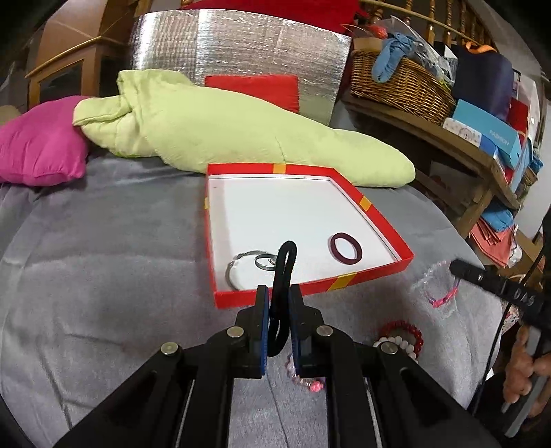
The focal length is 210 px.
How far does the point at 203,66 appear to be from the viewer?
652mm

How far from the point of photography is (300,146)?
0.404 meters

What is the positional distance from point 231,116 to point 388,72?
1.993ft

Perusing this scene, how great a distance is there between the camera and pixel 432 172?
2.452ft

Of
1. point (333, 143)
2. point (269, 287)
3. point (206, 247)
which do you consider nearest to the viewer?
point (269, 287)

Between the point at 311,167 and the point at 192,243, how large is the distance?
0.950 ft

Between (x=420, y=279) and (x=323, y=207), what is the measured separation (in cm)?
20.2

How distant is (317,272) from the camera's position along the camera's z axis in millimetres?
244

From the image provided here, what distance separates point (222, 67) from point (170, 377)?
1019 mm

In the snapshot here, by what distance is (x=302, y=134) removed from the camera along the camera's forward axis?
40.1 centimetres

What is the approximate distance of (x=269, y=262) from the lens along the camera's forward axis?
24.4 cm

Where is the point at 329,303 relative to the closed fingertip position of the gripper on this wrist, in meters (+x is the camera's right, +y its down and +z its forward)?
(0.059, 0.038, 0.085)

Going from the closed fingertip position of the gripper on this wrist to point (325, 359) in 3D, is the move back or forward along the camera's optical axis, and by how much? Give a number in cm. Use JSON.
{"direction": "back", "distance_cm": 6.7}

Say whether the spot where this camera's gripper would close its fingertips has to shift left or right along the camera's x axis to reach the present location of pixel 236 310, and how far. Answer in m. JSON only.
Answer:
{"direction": "left", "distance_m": 0.037}

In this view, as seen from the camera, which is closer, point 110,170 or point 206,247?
point 206,247

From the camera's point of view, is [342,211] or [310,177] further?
[310,177]

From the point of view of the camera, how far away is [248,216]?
0.996 ft

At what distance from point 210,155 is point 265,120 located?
12.7 centimetres

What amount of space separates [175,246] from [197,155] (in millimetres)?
198

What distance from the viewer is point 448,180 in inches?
26.24

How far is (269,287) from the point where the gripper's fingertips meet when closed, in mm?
84

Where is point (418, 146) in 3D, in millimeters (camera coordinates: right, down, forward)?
(715, -448, 804)

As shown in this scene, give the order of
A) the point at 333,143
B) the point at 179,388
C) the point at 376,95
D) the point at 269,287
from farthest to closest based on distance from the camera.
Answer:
the point at 376,95
the point at 333,143
the point at 269,287
the point at 179,388

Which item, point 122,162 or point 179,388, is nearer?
point 179,388

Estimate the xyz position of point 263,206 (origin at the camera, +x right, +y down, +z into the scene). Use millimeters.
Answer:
(-18, -47, 326)

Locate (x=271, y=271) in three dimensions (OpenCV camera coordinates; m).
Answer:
(-0.004, 0.039, 0.236)

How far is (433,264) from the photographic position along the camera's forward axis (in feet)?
0.993
